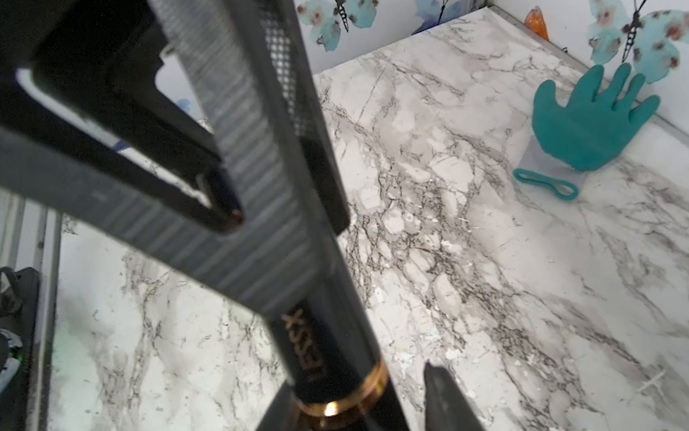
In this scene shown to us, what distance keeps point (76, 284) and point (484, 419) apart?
1.392 ft

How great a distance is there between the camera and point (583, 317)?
0.329m

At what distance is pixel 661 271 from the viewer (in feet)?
1.116

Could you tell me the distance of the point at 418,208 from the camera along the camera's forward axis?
1.352 ft

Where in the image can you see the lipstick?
[329,369]

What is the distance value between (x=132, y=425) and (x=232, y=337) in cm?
9.9

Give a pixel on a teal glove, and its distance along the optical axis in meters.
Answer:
[583,120], 0.432 meters

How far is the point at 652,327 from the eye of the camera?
31.7 centimetres

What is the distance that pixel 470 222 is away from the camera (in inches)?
15.51

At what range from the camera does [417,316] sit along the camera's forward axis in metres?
0.350

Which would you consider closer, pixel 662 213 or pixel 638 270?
pixel 638 270

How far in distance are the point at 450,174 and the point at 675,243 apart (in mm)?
223

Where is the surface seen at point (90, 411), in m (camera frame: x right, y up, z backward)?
(-0.222, -0.158, -0.349)

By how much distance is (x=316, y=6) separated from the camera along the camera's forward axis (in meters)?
0.564

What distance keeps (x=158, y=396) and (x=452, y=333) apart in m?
0.265

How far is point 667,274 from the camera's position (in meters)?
0.339

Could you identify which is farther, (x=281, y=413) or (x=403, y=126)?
(x=403, y=126)

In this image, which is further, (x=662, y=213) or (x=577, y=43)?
(x=577, y=43)

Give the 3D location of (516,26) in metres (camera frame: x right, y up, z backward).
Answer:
(0.288, 0.296, -0.588)
